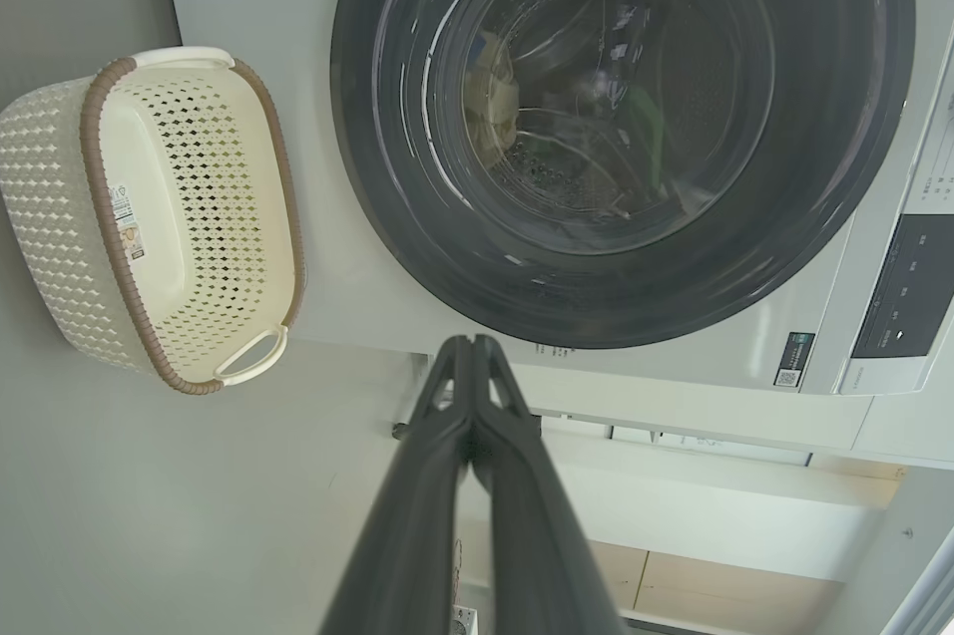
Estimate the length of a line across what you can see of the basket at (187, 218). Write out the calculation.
Actual size ~ 23.4 cm
Edge pixels: (27, 265), (290, 189)
Apparent size = sqrt((290 - 27)**2 + (265 - 189)**2) = 274 px
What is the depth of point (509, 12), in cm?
45.5
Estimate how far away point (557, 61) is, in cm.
46.9
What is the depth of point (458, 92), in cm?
48.5
